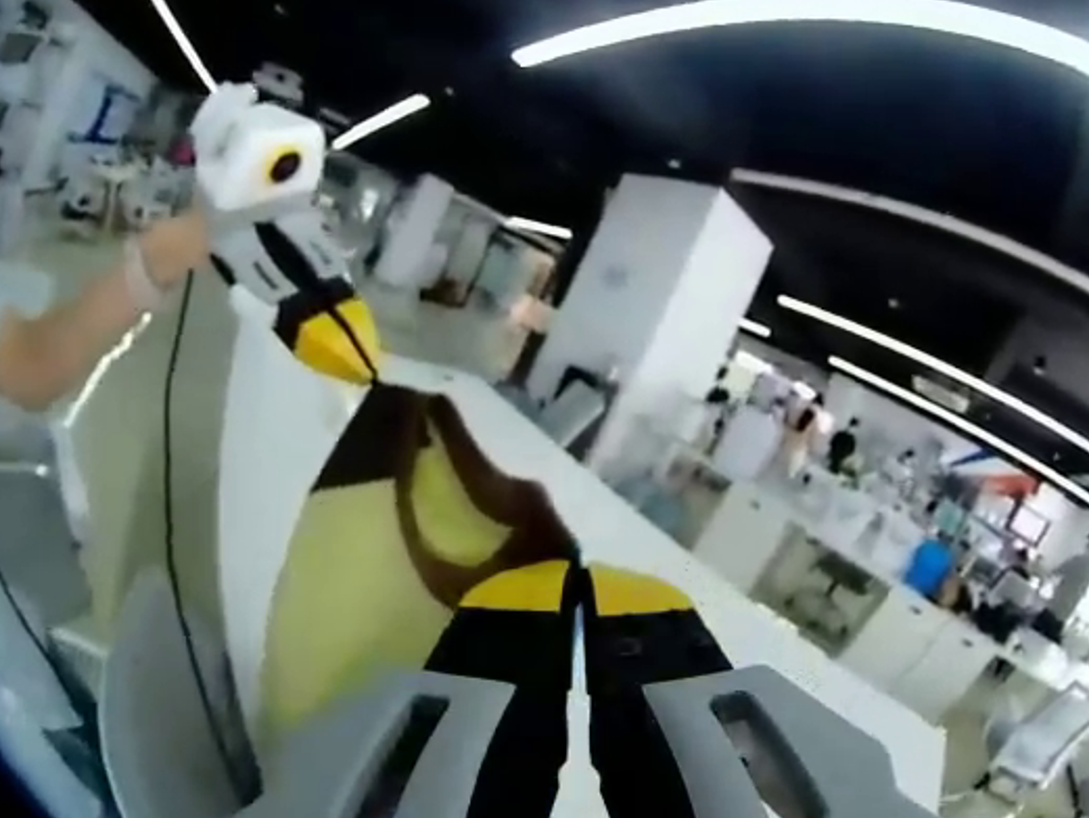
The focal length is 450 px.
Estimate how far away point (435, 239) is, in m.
7.563
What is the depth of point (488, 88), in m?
3.261
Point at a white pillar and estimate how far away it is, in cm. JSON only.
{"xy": [674, 264], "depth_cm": 313.2}
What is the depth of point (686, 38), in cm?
183.7
